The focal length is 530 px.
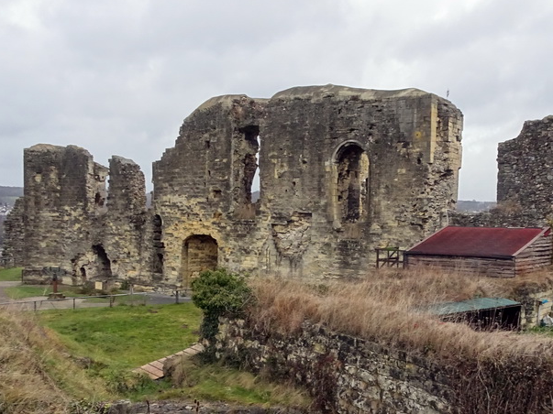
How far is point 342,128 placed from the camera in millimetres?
18220

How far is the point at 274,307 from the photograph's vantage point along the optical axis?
10.3m

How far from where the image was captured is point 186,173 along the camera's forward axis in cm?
2192

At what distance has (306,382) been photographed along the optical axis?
907cm

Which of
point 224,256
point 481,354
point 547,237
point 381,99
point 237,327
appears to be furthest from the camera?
point 224,256

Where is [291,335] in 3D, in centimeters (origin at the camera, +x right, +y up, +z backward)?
(28, -239, -968)

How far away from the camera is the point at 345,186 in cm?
1891

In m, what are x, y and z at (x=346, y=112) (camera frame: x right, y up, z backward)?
(2.38, 3.17, -18.15)

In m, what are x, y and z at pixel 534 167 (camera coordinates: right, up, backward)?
(8.01, 1.25, -16.11)

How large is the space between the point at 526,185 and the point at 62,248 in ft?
66.7

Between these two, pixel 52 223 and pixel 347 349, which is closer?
pixel 347 349

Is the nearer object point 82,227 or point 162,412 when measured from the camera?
point 162,412

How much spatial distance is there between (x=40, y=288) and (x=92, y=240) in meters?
3.11

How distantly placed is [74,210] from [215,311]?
53.6 ft

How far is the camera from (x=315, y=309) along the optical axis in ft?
30.9

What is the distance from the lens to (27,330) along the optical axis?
1072cm

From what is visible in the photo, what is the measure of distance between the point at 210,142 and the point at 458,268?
11.9 metres

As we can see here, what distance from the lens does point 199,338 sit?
1283cm

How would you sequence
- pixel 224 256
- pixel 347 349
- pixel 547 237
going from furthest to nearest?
pixel 224 256
pixel 547 237
pixel 347 349

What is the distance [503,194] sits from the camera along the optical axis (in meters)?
17.0

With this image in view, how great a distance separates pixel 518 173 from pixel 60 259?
20.3m

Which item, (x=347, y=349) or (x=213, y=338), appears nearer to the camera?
(x=347, y=349)

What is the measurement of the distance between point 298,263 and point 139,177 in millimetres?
8655
